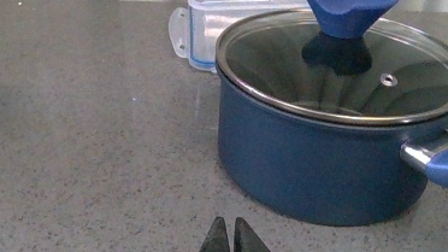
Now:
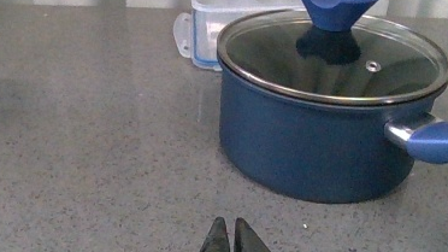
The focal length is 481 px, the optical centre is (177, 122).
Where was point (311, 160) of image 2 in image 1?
[319, 182]
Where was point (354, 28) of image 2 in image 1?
[366, 33]
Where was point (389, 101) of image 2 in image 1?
[406, 121]
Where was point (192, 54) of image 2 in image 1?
[188, 55]
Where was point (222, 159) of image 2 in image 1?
[220, 175]
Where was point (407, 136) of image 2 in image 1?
[426, 159]
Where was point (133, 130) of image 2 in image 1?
[125, 141]
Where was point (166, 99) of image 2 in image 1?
[161, 105]
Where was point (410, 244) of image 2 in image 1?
out of view
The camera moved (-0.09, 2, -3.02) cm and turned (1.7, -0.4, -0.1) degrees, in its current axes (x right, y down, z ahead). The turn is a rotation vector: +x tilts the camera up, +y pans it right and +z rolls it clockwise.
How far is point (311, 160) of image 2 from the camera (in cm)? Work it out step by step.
In image 1: (319, 182)
Lens distortion: small
Corrected for the turn = (319, 182) rotated by (-1.7, 0.4, 0.1) degrees = (323, 197)
Disparity in y = 197 - 160 = 37 px
Pixels from centre = 197 - 122 = 75 px
Depth = (focal length × move down - pixels from centre × move ahead) / disparity = (481 × 2 - 75 × (-3.02)) / 37 = (962 - (-226.5)) / 37 = 1188.5 / 37 = 32.1 cm
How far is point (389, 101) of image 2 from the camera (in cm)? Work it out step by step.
In image 1: (406, 121)
Lens distortion: small
Corrected for the turn = (406, 121) rotated by (-1.7, 0.4, 0.1) degrees = (410, 136)
Disparity in y = 136 - 101 = 35 px
Pixels from centre = 136 - 122 = 14 px
Depth = (focal length × move down - pixels from centre × move ahead) / disparity = (481 × 2 - 14 × (-3.02)) / 35 = (962 - (-42.28)) / 35 = 1004.28 / 35 = 28.7 cm
